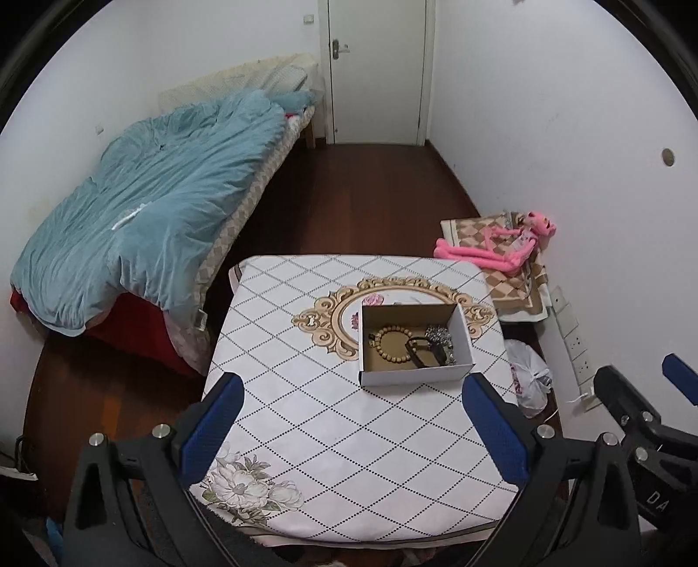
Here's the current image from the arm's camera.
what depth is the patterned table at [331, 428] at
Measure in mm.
388 mm.
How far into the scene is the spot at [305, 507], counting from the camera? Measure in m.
0.305 m.
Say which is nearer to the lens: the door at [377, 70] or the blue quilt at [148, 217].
The blue quilt.
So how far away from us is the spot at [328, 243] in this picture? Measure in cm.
134.3 cm.
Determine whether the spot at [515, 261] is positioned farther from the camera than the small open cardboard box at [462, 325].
Yes.
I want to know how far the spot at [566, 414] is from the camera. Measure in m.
0.629 m.
